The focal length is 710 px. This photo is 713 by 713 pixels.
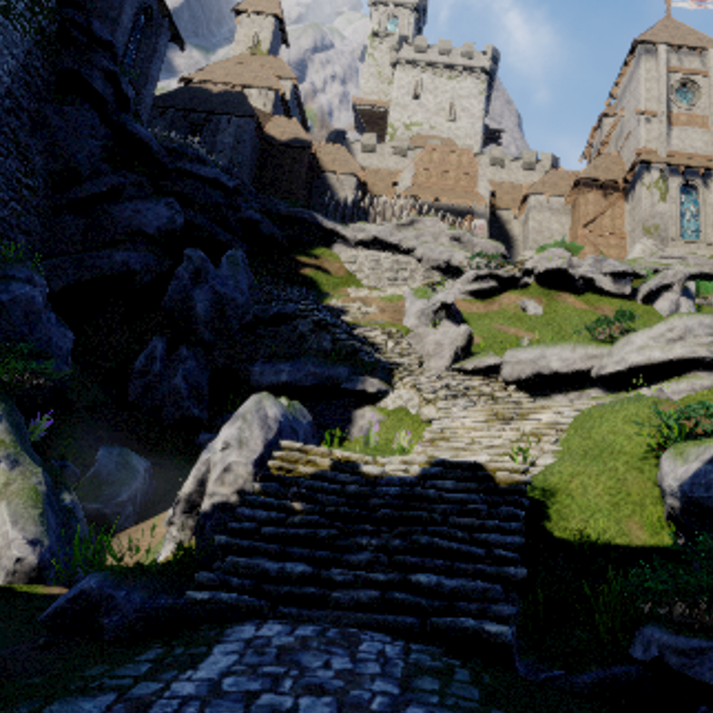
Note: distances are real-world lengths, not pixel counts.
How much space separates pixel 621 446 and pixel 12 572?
997 cm

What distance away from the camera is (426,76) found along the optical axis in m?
72.0

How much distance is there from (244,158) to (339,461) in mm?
34769

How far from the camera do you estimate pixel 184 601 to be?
832cm

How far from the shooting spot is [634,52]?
4353cm

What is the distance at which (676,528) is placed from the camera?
422 inches

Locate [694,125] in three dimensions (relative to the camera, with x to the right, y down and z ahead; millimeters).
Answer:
(21330, -14561, 40566)

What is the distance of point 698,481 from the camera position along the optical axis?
382 inches

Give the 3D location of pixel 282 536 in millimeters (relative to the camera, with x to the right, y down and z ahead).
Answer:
(-838, 2207, 9590)

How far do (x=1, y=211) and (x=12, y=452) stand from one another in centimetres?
1473

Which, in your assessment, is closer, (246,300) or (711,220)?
(246,300)

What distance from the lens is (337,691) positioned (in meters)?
6.10

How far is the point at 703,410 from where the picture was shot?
11.8 metres

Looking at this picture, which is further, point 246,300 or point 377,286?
point 377,286

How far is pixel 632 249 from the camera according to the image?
131 feet

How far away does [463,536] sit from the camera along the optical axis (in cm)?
948

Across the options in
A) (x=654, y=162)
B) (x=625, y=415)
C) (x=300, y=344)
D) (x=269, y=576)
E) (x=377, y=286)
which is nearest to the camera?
(x=269, y=576)

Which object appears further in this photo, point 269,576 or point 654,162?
point 654,162

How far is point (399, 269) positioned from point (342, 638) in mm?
30900

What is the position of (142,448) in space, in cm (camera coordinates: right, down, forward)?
(-577, 242, 2178)

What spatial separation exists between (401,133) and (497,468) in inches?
2532

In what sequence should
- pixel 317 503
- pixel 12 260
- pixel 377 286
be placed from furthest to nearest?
pixel 377 286, pixel 12 260, pixel 317 503

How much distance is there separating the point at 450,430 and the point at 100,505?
756 centimetres
